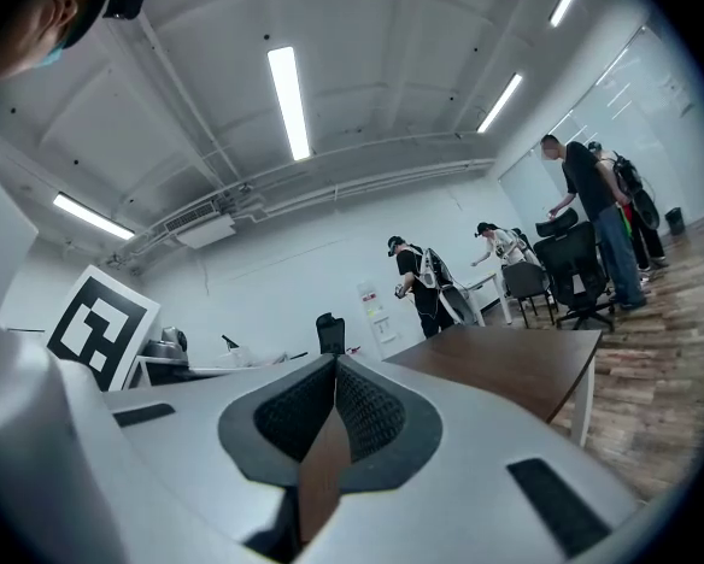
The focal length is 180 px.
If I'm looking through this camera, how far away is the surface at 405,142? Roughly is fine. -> roughly 286 centimeters
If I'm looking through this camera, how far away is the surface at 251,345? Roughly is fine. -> roughly 253 centimeters
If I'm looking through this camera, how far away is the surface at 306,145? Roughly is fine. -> roughly 163 centimeters
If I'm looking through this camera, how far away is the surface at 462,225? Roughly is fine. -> roughly 323 centimeters
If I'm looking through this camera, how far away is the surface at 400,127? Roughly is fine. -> roughly 282 centimeters
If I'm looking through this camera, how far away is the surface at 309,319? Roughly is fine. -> roughly 269 centimeters
